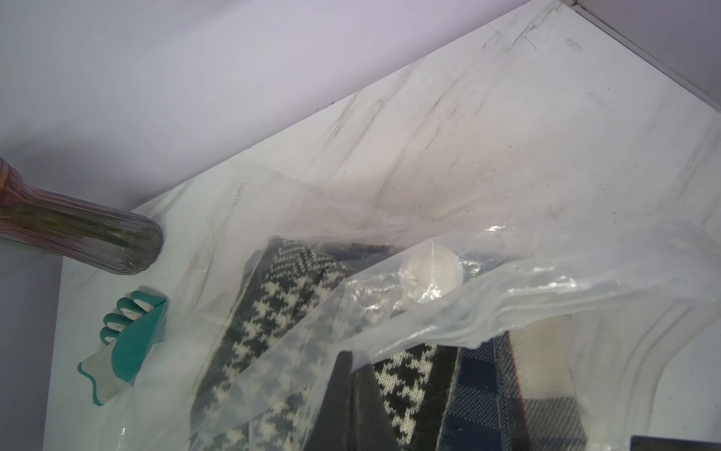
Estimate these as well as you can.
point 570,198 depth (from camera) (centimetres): 36.1
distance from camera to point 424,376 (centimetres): 22.8
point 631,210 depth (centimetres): 34.0
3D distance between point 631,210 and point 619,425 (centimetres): 24.6
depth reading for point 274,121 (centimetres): 51.4
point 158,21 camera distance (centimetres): 33.7
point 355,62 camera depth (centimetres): 47.2
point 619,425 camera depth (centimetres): 26.5
